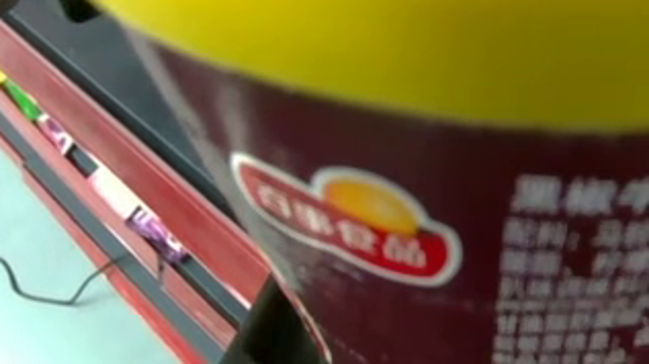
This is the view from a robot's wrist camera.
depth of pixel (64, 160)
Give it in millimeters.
Close to 1060 mm.
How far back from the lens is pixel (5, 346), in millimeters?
The camera is 1500 mm from pixel (5, 346).
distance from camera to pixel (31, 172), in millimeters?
1712 mm.
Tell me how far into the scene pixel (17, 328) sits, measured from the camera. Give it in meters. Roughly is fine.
Somewhere near 1.52 m.
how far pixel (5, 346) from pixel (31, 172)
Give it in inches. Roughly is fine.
Roughly 17 in.
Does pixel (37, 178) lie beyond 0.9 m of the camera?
yes
